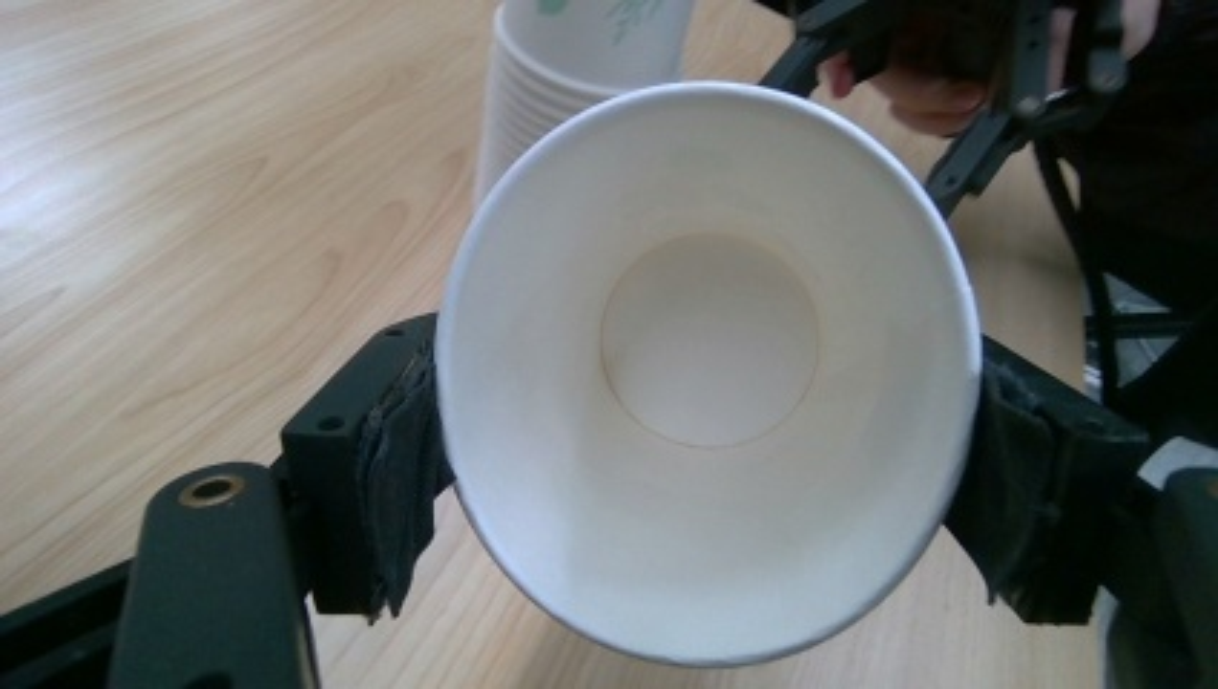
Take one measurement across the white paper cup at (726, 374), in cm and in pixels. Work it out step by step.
Real size ≈ 7.1 cm
Endpoints: (438, 374), (978, 374)
Apparent size = 978 - 438 = 540 px
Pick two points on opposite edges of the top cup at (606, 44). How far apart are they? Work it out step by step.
Real size ≈ 5.7 cm
Endpoints: (518, 44), (682, 44)
Apparent size = 682 - 518 = 164 px
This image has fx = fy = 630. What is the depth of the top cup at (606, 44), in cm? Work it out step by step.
Distance from the camera = focal length * real size / apparent size = 630 * 5.7 / 164 = 21.9 cm
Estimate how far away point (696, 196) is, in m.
0.101
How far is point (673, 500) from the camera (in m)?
0.102
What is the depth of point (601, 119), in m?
0.083
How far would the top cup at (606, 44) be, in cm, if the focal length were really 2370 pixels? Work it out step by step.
Distance from the camera = focal length * real size / apparent size = 2370 * 5.7 / 164 = 82.4 cm
